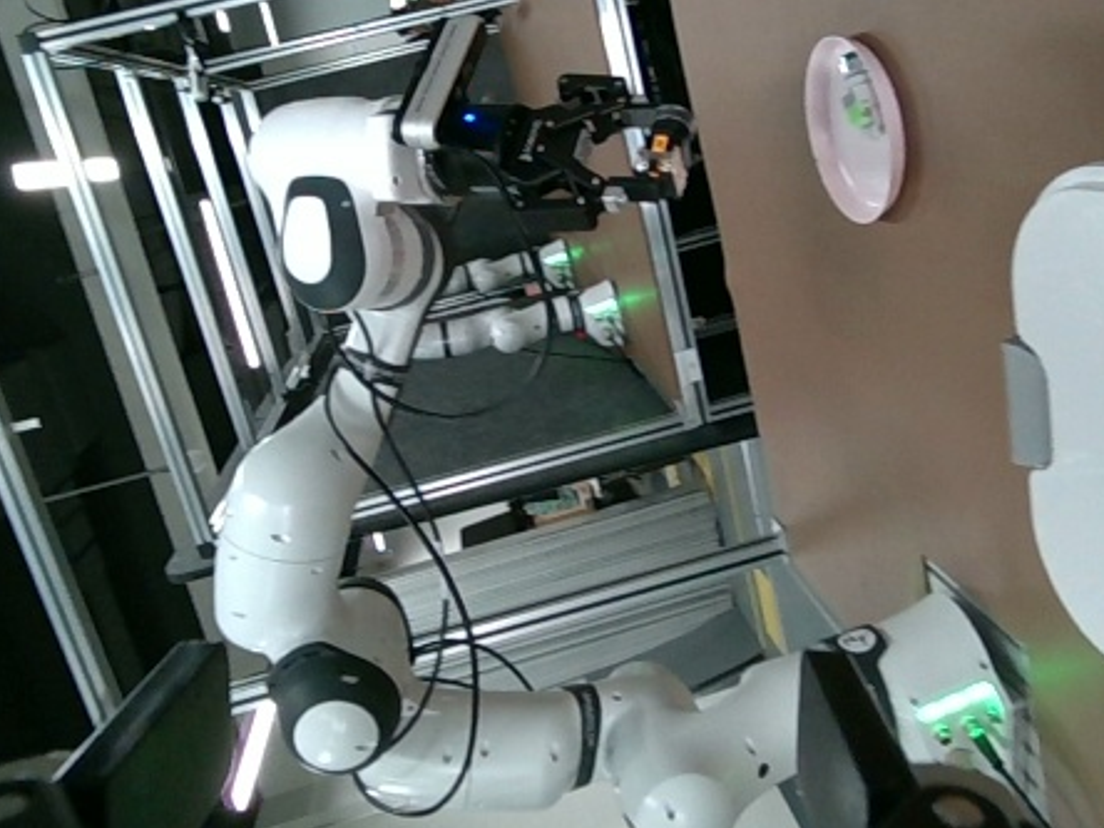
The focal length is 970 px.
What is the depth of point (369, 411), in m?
0.766
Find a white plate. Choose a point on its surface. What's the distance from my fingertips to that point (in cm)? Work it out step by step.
Where the fingertips would meet: pixel (524, 670), depth ~ 16.4 cm
White plate: pixel (849, 98), depth ~ 92.4 cm
Forward = object depth - fingertip depth = 92.4 - 16.4 = 76.0 cm
Right of the fingertips ~ 26.2 cm
Down from the fingertips ~ -27.3 cm
Total distance = sqrt(forward**2 + right**2 + down**2) = sqrt(76.0**2 + 26.2**2 + (-27.3)**2) = 84.9 cm
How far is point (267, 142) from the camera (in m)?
0.711
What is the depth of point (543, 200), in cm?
67.0
